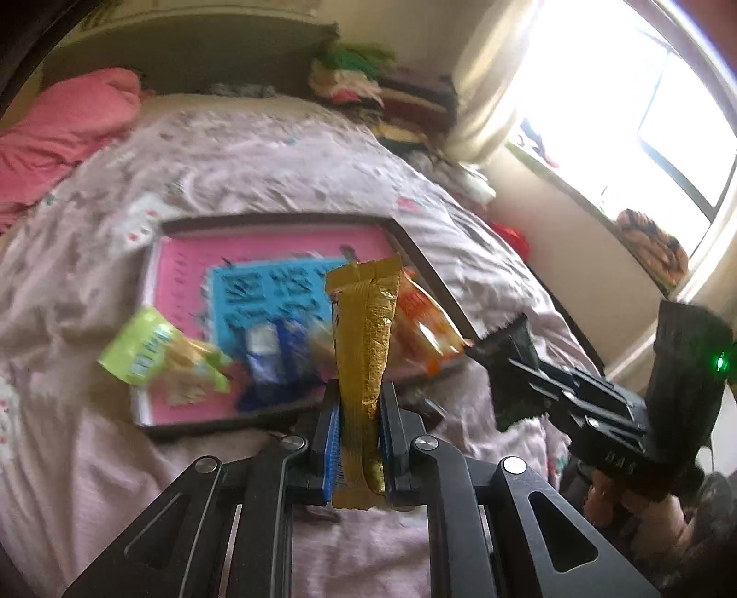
Report the depth value at the surface at (567,161). No need to be exact.
141 cm
Report the depth value at the surface at (604,321). No need to be exact.
116 cm
Report the depth value at the surface at (358,448). No need to be exact.
10 cm
